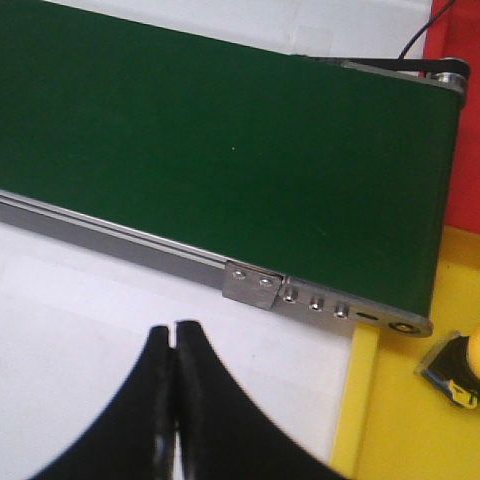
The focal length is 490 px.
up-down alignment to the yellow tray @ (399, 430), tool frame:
Down by 5.9 in
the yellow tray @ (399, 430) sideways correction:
Right by 5.3 in
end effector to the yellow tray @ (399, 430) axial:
5.6 in
